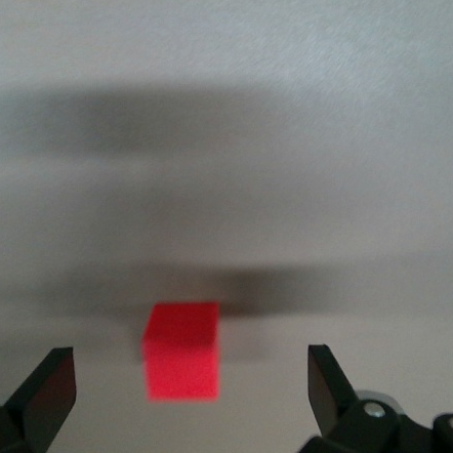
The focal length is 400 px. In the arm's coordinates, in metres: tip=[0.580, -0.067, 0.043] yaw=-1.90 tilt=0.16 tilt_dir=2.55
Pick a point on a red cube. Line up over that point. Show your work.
Red cube: at (179, 340)
Spot straight below the gripper: (200, 295)
Gap right in the image ≈ -0.008 m
Gap up in the image ≈ -0.009 m
Image right, in the arm's axes = (cos(yaw), sin(yaw)) = (cos(-1.90), sin(-1.90)) = (-0.323, -0.946)
Image up, in the arm's axes = (-sin(yaw), cos(yaw)) = (0.946, -0.323)
Move = gap right × image right + gap up × image up = -0.008 × (-0.323, -0.946) + (-0.009) × (0.946, -0.323) = (-0.006, 0.010) m
Goal = tip + move = (0.580, -0.067) + (-0.006, 0.010) = (0.574, -0.057) m
Distance to move = √((-0.006)² + 0.010²) = 0.012 m
Already lined up (within 0.02 m)? 0.012 < 0.02, so yes
